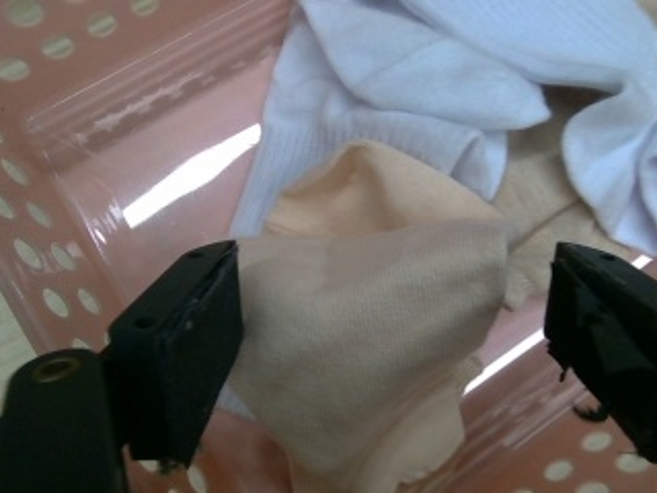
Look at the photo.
The nearer to the camera, of the beige cloth near x=374, y=309 and the pink basket near x=56, y=124, is the beige cloth.
Given point x=56, y=120 and point x=366, y=424, the farther one from the lens is point x=56, y=120.
Between point x=430, y=83 and point x=97, y=471, the object deeper in the scene is point x=430, y=83.
From where the picture was taken, point x=235, y=218 is about 6 inches away.
Comparing how far point x=167, y=165 and point x=543, y=183 are from the camera, the farther is point x=167, y=165.
